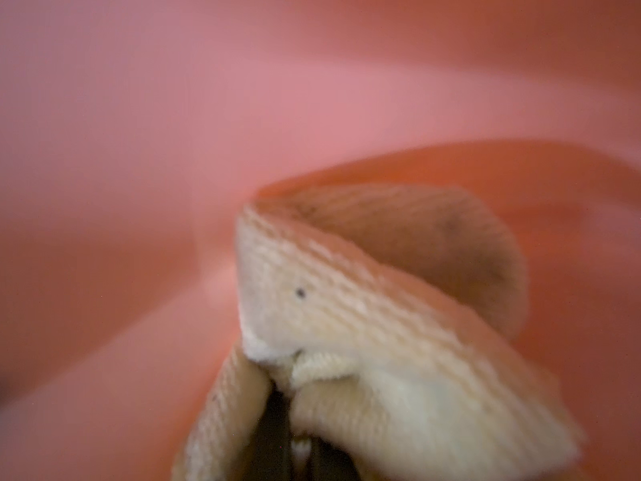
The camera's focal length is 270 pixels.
> Estimate the distance between the camera and the surface at (279, 356). [centimeters]
That's 7.2 centimeters.
> The surface at (246, 425) is how far from the camera? [centimeters]
The depth is 6.6 centimeters.
> If I'm looking through this camera, how far away is the surface at (301, 376)? [centimeters]
It's 7.2 centimeters away.
> what is distance of the surface at (301, 425) to the camera
[centimeters]
About 6.6 centimeters from the camera.
> Let me know the depth of the surface at (282, 423). [centimeters]
It's roughly 6.6 centimeters from the lens.
> how far between the surface at (301, 425) and the surface at (246, 425)
[centimeters]
That's roughly 1.4 centimeters.
